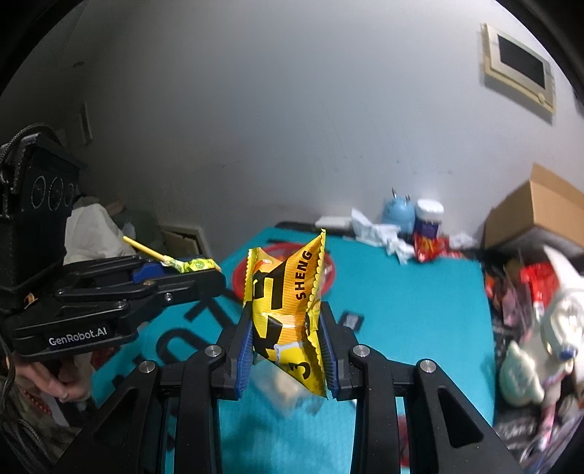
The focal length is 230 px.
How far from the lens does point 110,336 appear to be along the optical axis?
0.069 metres

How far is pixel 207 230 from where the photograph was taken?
96.2 cm

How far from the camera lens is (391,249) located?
17.94 inches

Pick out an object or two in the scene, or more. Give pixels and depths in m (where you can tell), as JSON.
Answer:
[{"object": "white-lidded tub", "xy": [429, 219], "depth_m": 0.447}, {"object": "yellow snack bag", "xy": [288, 303], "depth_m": 0.097}, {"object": "lollipop", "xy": [190, 263], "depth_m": 0.142}, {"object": "white toy", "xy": [558, 321]}]

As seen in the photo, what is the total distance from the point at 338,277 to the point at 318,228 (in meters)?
0.199

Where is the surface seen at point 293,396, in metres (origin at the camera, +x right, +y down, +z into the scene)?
(0.008, 0.191, 0.246)

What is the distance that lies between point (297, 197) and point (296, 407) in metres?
0.561

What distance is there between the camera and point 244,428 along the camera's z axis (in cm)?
21.3

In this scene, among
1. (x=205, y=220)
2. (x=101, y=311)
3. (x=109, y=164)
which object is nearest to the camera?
(x=101, y=311)

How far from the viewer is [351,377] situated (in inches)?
2.65

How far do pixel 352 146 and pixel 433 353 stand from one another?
0.491 metres

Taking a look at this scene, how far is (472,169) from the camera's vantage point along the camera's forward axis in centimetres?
38.1

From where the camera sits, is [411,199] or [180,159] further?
[180,159]

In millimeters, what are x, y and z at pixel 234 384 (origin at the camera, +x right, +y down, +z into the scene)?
(-18, 46, 64)

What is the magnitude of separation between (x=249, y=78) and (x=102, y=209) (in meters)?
0.650

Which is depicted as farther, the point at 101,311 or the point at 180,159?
the point at 180,159

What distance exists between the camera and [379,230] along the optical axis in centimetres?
49.2

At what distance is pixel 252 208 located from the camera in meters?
0.771
